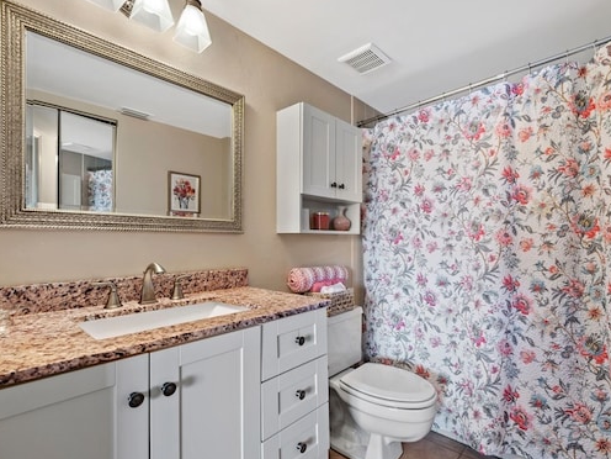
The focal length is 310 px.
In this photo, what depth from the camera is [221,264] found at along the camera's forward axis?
1580mm

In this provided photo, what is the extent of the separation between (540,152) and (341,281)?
50.4 inches

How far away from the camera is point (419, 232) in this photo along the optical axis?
184 cm

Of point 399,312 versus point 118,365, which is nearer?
point 118,365

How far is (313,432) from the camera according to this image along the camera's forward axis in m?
1.22

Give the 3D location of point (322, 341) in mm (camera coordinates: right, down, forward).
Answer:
(77, 466, 1267)

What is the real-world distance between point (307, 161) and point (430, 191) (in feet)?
2.48

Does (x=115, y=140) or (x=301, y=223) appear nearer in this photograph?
(x=115, y=140)

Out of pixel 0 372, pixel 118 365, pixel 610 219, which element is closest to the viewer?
pixel 0 372

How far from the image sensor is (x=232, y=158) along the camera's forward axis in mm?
1619

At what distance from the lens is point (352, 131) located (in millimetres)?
2017

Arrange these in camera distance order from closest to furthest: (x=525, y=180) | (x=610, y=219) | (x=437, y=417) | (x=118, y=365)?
(x=118, y=365) → (x=610, y=219) → (x=525, y=180) → (x=437, y=417)

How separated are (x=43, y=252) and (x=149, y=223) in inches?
13.5

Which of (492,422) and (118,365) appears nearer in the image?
(118,365)

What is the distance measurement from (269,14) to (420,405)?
2.01 metres

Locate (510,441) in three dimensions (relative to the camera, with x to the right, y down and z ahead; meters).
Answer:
(1.08, 1.11, 1.49)

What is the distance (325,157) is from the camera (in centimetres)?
185

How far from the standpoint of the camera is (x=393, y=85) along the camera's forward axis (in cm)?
212

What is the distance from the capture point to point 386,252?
6.62 ft

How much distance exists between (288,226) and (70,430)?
3.99ft

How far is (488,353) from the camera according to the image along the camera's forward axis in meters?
1.52

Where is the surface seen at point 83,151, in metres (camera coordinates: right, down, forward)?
(-0.81, -0.28, 1.22)

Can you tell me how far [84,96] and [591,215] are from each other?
84.5 inches
